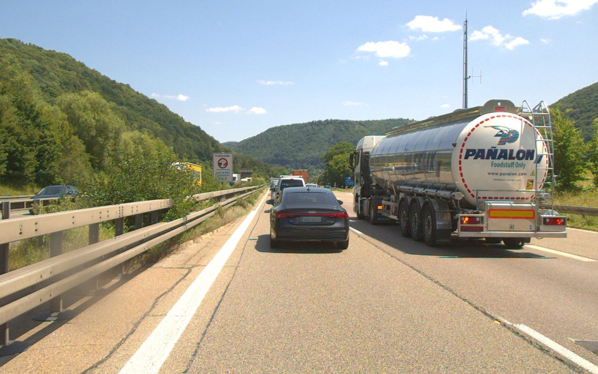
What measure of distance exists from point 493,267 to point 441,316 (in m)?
4.64

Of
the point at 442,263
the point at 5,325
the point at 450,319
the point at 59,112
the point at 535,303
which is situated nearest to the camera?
the point at 5,325

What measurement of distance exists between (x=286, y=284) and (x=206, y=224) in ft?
25.0

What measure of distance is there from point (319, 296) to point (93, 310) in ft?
9.77

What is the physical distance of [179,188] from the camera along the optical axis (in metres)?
13.0

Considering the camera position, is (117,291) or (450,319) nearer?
(450,319)

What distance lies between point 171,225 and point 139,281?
89.4 inches

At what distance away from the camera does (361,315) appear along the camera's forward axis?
6859mm

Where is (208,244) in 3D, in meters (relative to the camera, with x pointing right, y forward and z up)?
(-2.28, 14.45, -1.38)

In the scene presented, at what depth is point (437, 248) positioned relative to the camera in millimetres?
14173

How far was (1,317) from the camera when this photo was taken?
4.21 m

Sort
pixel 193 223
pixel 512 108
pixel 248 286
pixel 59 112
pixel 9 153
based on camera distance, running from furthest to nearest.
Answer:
pixel 59 112 > pixel 9 153 > pixel 193 223 > pixel 512 108 > pixel 248 286

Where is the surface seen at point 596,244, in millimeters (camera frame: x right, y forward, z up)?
(7935, 15461, -1472)

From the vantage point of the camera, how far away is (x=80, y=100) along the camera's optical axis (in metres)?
78.5

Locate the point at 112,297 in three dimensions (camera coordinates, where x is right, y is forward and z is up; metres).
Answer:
(-2.49, 7.66, -1.41)

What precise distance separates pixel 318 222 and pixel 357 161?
1446 cm

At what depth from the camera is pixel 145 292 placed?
7.99 metres

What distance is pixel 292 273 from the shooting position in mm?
9979

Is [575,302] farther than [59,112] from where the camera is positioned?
No

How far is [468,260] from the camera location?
39.4 feet

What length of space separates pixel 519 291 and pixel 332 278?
285 cm

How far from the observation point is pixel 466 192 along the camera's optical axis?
12.6 metres

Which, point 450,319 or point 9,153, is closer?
point 450,319
